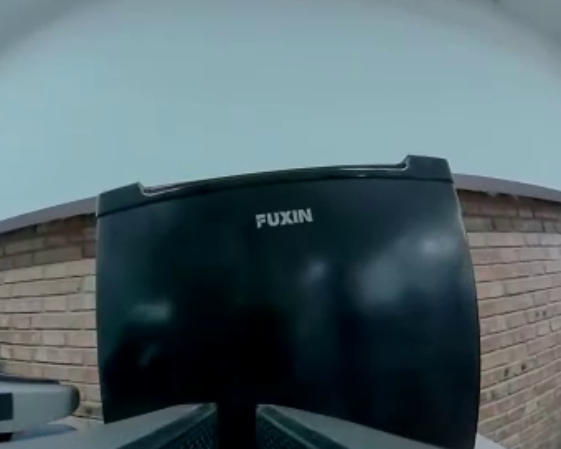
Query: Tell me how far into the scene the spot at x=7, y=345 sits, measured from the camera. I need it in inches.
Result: 20.0 inches
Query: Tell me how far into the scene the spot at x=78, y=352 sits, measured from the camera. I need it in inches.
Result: 21.7 inches
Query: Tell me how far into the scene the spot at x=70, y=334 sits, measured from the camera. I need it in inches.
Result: 22.4 inches
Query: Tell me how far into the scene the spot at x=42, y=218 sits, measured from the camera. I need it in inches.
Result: 24.4 inches
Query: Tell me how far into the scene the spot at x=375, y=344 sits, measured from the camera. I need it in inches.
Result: 8.2 inches
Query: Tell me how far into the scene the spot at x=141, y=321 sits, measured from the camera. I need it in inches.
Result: 7.7 inches
